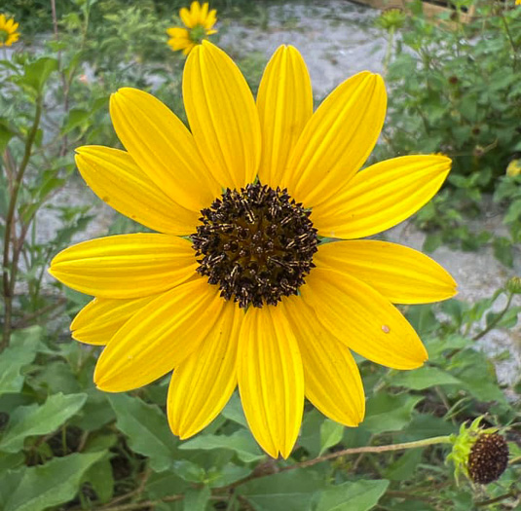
How far is the yellow sunflower at column 254, row 248 to the point at column 130, row 360, in m?
-> 0.03 metres
Is distance camera to the yellow sunflower at column 254, row 248 smaller than 0.1 metres?
a. Yes
b. No
-> b
Find the depth of the disk floret at column 255, row 244.
a. 0.17 metres
b. 0.12 metres
-> a
I want to know how far the yellow petal at column 271, row 380 is from the camera.
a. 0.11 metres
b. 0.08 metres
c. 0.17 metres
-> c
does the point at column 130, row 360 sit further than 0.1 metres away from the lens
a. No
b. Yes
-> b
